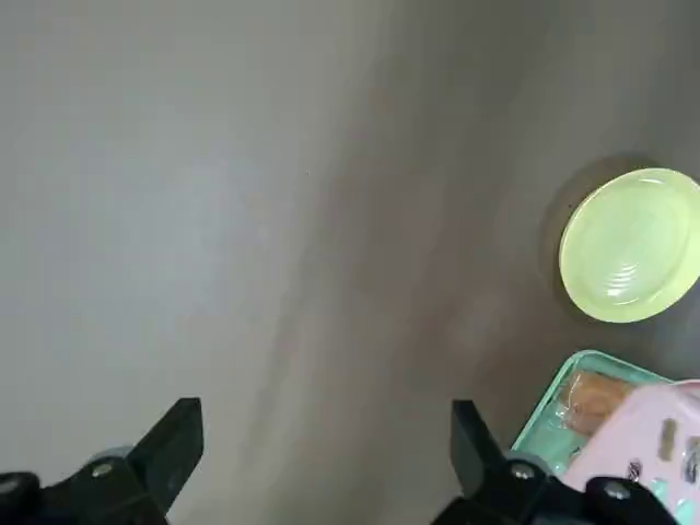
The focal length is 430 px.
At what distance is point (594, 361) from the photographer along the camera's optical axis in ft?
1.791

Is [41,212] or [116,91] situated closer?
[116,91]

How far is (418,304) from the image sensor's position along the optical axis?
0.508 metres

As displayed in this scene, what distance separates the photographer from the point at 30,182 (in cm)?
43.2

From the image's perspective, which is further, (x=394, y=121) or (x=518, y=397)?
(x=518, y=397)

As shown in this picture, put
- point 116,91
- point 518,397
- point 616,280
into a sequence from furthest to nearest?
point 518,397 → point 616,280 → point 116,91

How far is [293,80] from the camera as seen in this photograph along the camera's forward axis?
16.71 inches

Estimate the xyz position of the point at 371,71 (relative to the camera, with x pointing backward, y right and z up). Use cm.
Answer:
(-42.8, 2.0, 19.9)

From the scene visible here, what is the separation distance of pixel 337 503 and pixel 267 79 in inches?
21.51

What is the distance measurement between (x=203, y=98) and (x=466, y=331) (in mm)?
395

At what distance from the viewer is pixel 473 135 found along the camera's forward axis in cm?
45.5

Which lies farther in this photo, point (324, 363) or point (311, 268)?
point (324, 363)

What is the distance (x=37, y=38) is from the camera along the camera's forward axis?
0.396m

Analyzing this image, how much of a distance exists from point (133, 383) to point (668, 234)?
0.665 metres

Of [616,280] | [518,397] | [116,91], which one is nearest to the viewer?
[116,91]

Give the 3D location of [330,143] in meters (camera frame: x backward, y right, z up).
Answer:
(-0.445, -0.022, 0.131)

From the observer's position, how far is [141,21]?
398 mm

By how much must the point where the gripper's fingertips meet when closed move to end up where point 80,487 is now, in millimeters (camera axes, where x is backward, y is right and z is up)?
(65, -50, 3)

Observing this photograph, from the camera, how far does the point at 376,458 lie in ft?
1.867

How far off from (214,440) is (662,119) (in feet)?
2.136

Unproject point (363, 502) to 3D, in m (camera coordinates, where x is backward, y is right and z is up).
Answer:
(-0.590, 0.017, -0.328)

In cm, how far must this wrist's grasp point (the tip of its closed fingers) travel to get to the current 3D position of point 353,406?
40.6

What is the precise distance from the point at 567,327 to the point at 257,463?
17.19 inches

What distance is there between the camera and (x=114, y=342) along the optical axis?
1.611ft

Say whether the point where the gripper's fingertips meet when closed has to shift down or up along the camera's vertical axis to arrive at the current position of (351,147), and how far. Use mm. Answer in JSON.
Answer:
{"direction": "up", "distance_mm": 179}

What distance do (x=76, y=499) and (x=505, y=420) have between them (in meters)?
0.571

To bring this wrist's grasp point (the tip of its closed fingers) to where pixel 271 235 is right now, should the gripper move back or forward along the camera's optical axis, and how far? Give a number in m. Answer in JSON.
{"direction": "forward", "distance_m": 0.313}
